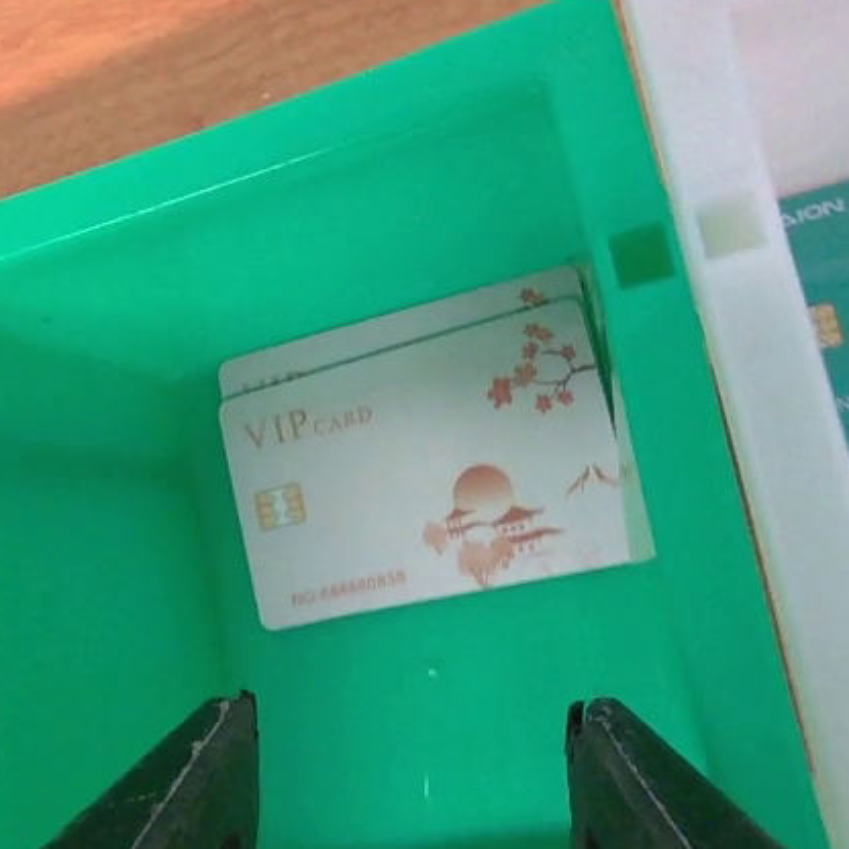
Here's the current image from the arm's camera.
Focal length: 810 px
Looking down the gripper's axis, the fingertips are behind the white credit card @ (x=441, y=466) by 86 mm.
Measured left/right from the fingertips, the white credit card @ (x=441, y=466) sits 6 mm right.
